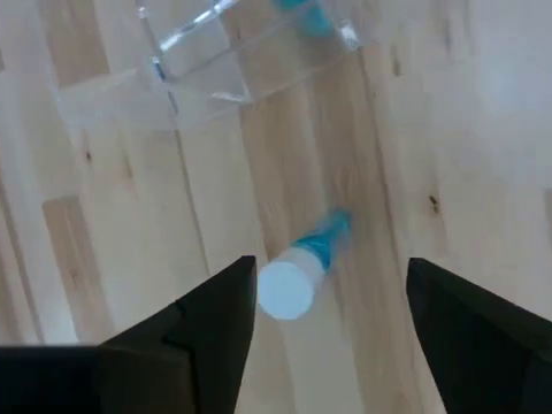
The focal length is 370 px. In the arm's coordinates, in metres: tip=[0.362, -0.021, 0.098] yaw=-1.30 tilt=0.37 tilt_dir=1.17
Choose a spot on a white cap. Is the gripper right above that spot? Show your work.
White cap: pixel (288, 286)
Spot straight below the gripper: (370, 218)
Error right in the image: about -0.020 m
Error up in the image: about -0.013 m
Image right, in the arm's axes = (cos(yaw), sin(yaw)) = (cos(-1.30), sin(-1.30)) = (0.267, -0.964)
Image up, in the arm's axes = (-sin(yaw), cos(yaw)) = (0.964, 0.267)
Move = error right * image right + error up * image up = -0.020 * (0.267, -0.964) + (-0.013) * (0.964, 0.267) = (-0.018, 0.016) m
Target = tip + move = (0.362, -0.021) + (-0.018, 0.016) = (0.344, -0.005) m
Distance to move = sqrt((-0.018)^2 + 0.016^2) = 0.024 m
Lined up (within 0.02 m)? 0.024 >= 0.02, so no
